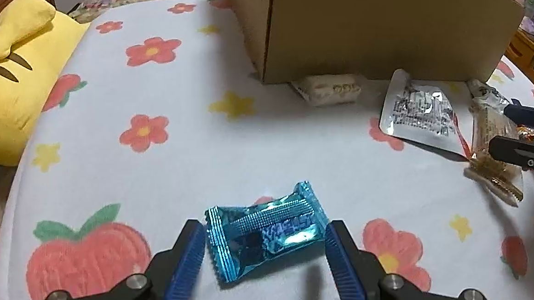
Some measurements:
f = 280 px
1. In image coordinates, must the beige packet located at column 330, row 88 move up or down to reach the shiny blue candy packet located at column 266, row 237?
down
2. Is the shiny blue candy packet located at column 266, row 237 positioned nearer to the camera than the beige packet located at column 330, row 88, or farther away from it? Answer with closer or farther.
closer
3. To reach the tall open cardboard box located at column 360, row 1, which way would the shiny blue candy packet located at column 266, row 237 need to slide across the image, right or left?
right
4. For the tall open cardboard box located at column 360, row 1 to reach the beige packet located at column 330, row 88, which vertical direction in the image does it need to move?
down
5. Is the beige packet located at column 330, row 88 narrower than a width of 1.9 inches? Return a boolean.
true
